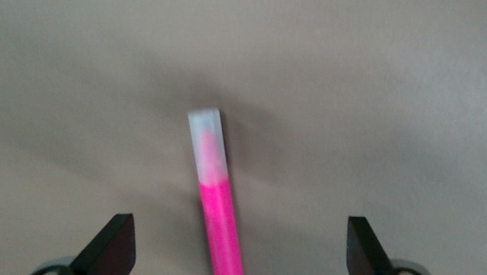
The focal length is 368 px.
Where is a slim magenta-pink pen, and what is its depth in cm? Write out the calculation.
Location: (218, 224)
Edges: (205, 217), (234, 212)
Apparent size = √((234 - 205)² + (217 - 212)²) = 29 px
Real size ≈ 1.5 cm
Distance = focal length × real size / apparent size = 368 × 1.5 / 29 = 19.0 cm
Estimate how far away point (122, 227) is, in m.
0.138
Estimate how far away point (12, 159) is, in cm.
18.6
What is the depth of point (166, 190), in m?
0.191
